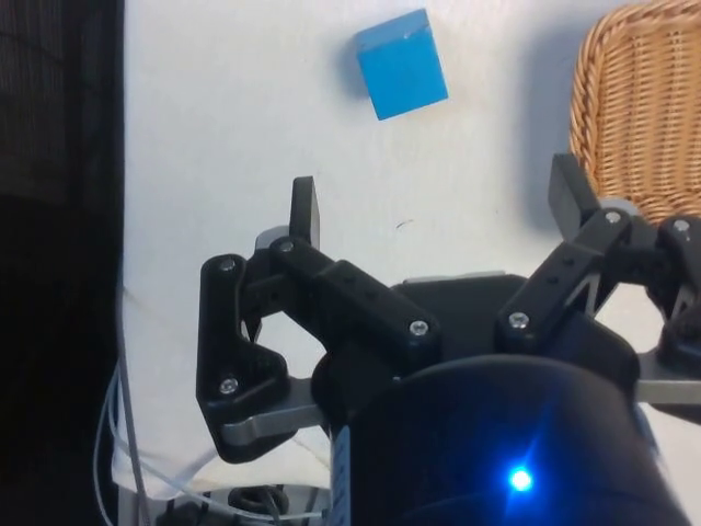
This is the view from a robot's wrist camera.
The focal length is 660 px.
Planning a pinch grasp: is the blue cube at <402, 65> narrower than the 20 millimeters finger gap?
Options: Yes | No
No
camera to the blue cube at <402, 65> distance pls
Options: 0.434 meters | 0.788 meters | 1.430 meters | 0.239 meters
0.434 meters
